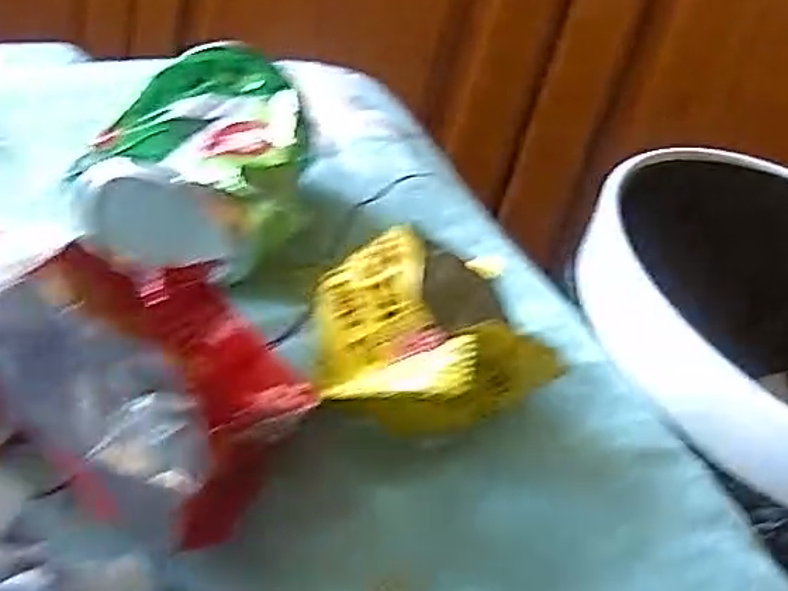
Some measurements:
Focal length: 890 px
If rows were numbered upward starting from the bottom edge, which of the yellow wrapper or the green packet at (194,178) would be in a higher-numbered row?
the green packet

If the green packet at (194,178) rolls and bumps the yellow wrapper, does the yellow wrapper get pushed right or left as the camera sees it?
right

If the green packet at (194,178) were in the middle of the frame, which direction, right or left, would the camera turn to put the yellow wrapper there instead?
right

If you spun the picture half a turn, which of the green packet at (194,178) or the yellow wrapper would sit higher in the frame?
the yellow wrapper

